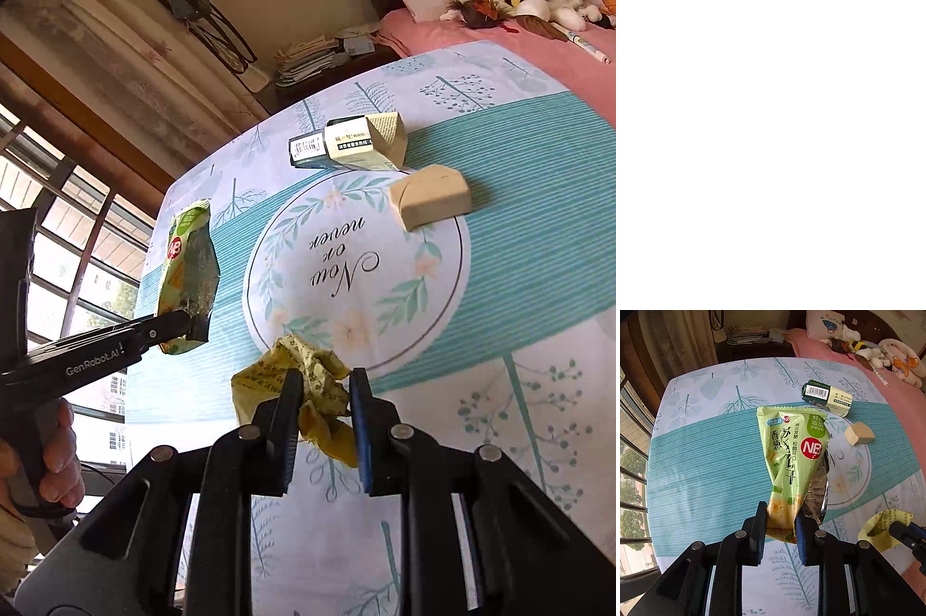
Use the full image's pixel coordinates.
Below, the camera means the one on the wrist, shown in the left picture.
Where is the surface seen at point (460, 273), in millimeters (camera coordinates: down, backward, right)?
(-23, -171, 99)

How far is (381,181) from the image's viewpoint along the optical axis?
9.12 inches

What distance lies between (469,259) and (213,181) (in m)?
0.372

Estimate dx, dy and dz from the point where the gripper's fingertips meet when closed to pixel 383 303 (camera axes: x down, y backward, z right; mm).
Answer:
(-34, -63, 41)

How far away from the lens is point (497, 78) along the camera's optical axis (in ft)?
0.664

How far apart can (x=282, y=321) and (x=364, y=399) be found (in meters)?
0.143

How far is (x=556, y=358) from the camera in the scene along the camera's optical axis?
0.397 feet

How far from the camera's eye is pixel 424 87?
252 millimetres

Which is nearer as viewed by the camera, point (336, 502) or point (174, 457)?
point (174, 457)

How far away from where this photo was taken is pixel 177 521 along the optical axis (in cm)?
5.2

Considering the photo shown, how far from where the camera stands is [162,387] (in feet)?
0.947

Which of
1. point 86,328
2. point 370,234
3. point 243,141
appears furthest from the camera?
point 86,328

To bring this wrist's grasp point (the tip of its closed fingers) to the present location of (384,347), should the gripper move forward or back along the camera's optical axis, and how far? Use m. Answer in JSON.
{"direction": "forward", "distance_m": 0.052}

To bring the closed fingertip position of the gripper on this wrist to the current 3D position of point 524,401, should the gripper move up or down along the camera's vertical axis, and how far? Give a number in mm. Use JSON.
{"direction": "down", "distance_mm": 23}

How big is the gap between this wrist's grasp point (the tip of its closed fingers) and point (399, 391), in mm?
62

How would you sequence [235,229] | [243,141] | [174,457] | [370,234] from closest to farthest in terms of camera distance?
[174,457] < [370,234] < [235,229] < [243,141]

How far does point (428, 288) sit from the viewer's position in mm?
179

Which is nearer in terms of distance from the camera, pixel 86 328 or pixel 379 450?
pixel 379 450

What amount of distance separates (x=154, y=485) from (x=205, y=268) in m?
0.137

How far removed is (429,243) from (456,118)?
154mm

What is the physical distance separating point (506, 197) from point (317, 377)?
0.612 ft

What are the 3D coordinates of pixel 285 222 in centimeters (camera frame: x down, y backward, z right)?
(-8.2, -27.3, -2.2)

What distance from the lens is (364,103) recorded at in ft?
0.954

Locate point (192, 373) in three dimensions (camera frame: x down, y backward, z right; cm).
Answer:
(6.6, -26.9, -11.5)

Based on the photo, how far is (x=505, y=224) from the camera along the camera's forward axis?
0.163m

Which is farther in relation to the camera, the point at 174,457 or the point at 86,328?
the point at 86,328

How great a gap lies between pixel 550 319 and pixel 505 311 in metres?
0.032
